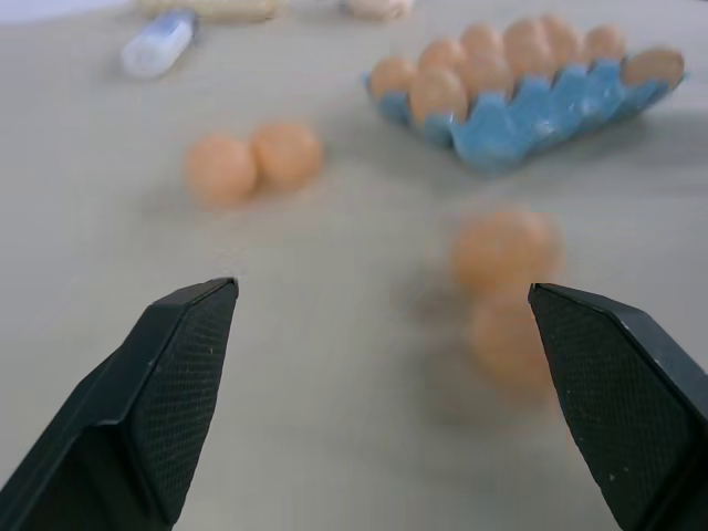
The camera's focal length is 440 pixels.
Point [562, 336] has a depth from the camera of 0.089 meters.
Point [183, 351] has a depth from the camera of 0.071 meters.
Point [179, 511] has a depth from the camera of 0.069 meters.
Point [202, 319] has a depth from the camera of 0.081 meters.
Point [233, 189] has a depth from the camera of 0.246 meters.
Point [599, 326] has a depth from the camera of 0.076 meters.
